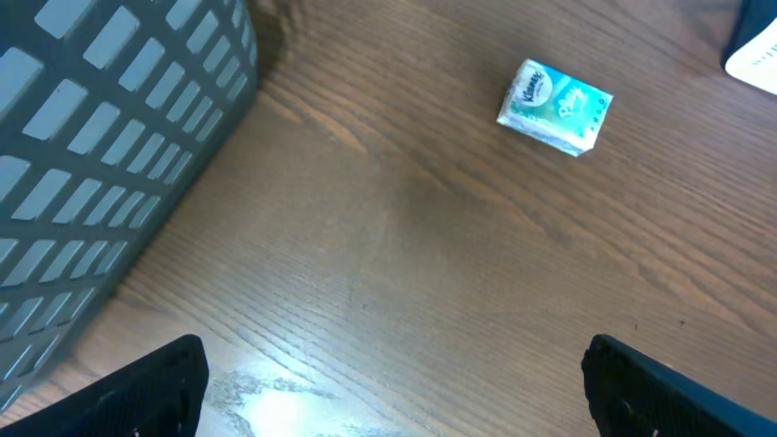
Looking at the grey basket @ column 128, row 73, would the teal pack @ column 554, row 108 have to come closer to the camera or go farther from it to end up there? closer
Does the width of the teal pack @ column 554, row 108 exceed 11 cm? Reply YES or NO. NO
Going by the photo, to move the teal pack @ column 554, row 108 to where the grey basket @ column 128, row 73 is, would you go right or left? left
